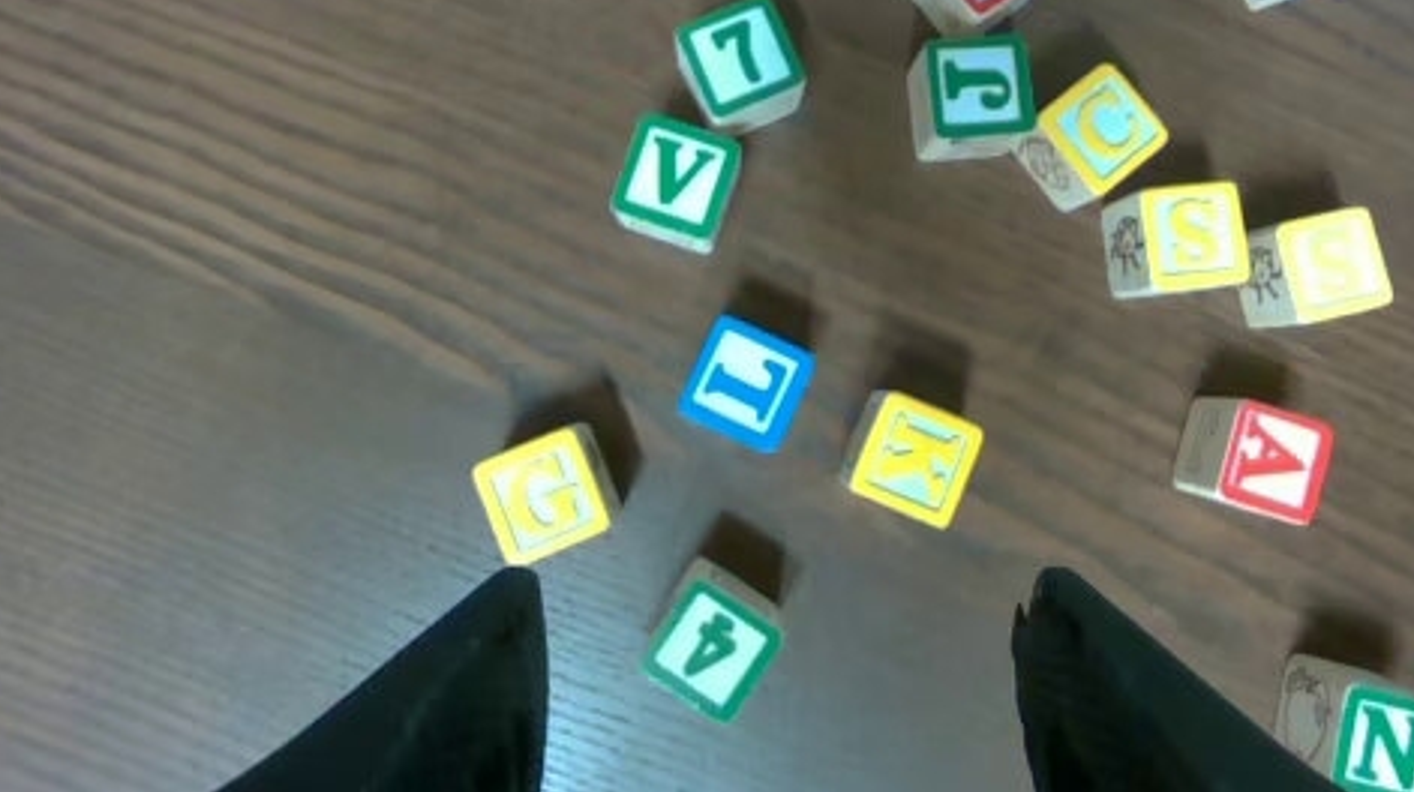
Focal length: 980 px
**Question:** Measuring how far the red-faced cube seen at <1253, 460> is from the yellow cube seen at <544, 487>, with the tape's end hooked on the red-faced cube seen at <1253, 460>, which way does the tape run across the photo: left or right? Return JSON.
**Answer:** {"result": "left"}

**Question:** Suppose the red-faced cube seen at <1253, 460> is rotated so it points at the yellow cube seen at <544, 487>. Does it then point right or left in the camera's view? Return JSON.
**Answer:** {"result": "left"}

